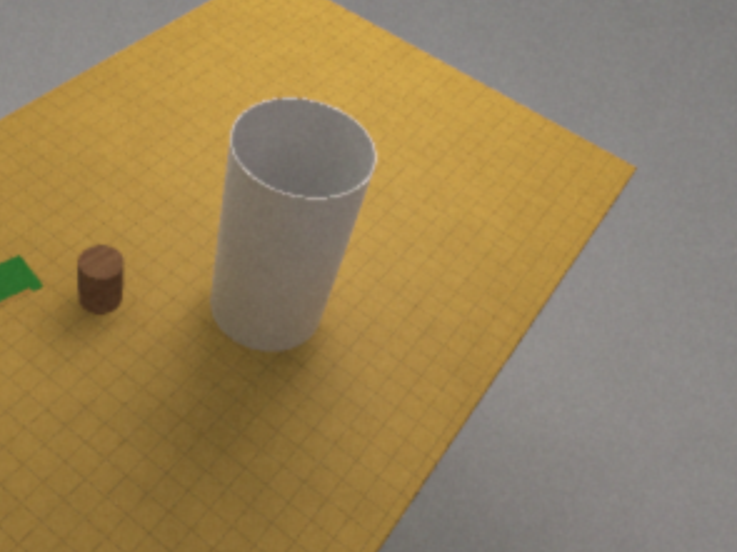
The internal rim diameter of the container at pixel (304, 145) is 5.3 inches.
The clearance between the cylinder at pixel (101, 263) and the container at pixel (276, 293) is 3.7 inches.
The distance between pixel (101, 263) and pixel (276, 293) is 7.5 inches.
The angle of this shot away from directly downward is 42 degrees.
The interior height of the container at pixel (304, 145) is 9.4 inches.
